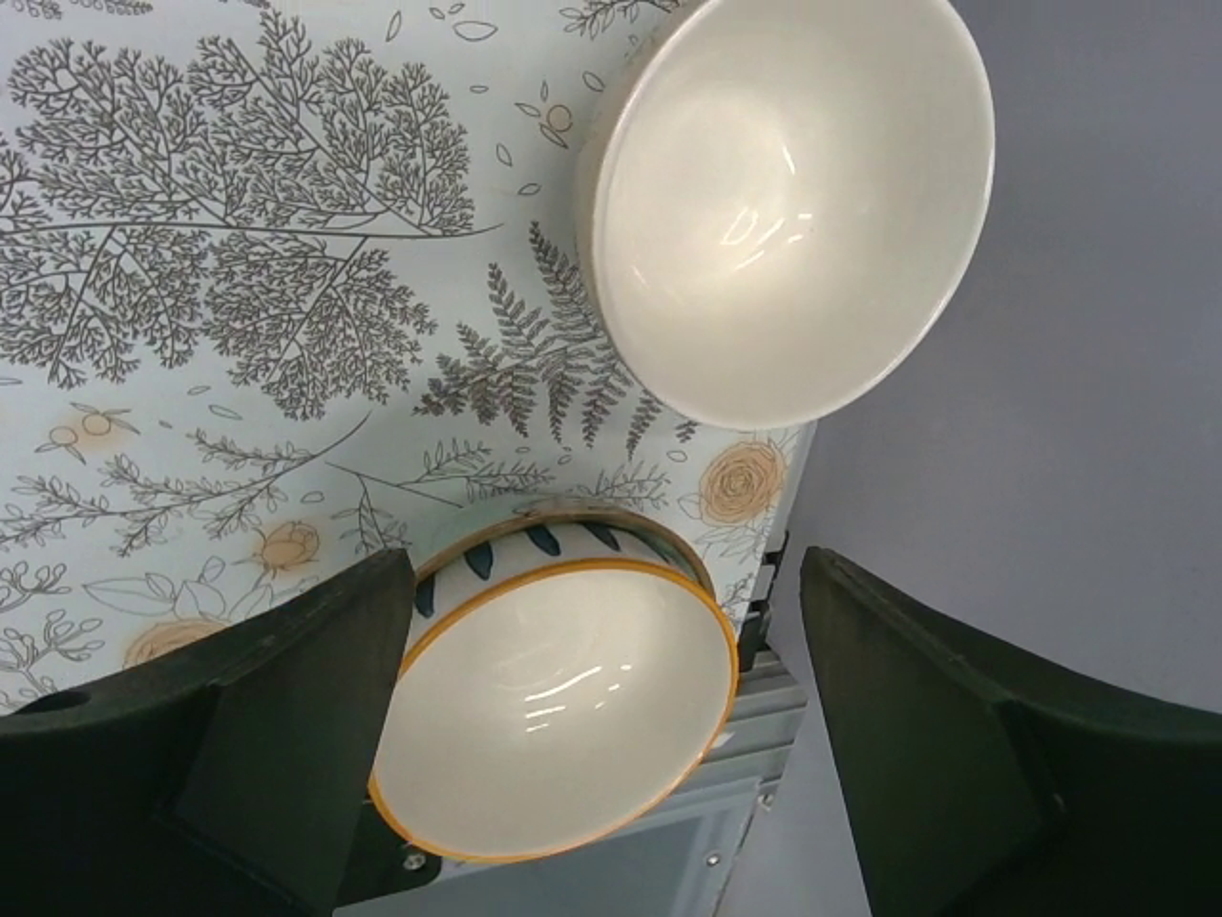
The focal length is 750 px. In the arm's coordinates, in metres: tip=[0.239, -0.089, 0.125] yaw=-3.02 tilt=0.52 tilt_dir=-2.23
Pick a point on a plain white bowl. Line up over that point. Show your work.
Plain white bowl: pixel (787, 170)
Spot straight below the gripper: (475, 362)
Error right in the picture ≈ 0.106 m
Error up in the picture ≈ 0.054 m
Picture right, in the arm's axes = (cos(yaw), sin(yaw)) = (cos(-3.02), sin(-3.02)) = (-0.993, -0.121)
Picture up, in the arm's axes = (-sin(yaw), cos(yaw)) = (0.121, -0.993)
Move = error right × picture right + error up × picture up = 0.106 × (-0.993, -0.121) + 0.054 × (0.121, -0.993) = (-0.099, -0.066) m
Goal = tip + move = (0.239, -0.089) + (-0.099, -0.066) = (0.140, -0.155) m
Distance to move = √((-0.099)² + (-0.066)²) = 0.119 m
Lined up before moving (within 0.02 m)? 0.119 ≥ 0.02, so no
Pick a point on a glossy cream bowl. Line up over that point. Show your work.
Glossy cream bowl: pixel (566, 686)
Spot straight below the gripper: (475, 362)
Error right in the picture ≈ 0.011 m
Error up in the picture ≈ -0.102 m
Picture right, in the arm's axes = (cos(yaw), sin(yaw)) = (cos(-3.02), sin(-3.02)) = (-0.993, -0.121)
Picture up, in the arm's axes = (-sin(yaw), cos(yaw)) = (0.121, -0.993)
Move = error right × picture right + error up × picture up = 0.011 × (-0.993, -0.121) + (-0.102) × (0.121, -0.993) = (-0.023, 0.100) m
Goal = tip + move = (0.239, -0.089) + (-0.023, 0.100) = (0.216, 0.011) m
Distance to move = √((-0.023)² + 0.100²) = 0.103 m
Lined up before moving (within 0.02 m)? 0.103 ≥ 0.02, so no
